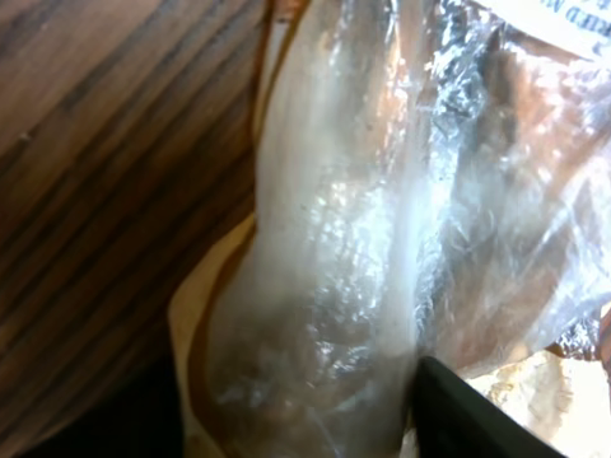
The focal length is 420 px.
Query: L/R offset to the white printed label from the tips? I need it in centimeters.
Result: Right: 7cm
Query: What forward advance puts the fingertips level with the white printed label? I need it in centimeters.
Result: ~4cm
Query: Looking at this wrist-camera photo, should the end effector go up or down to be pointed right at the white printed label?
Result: Up
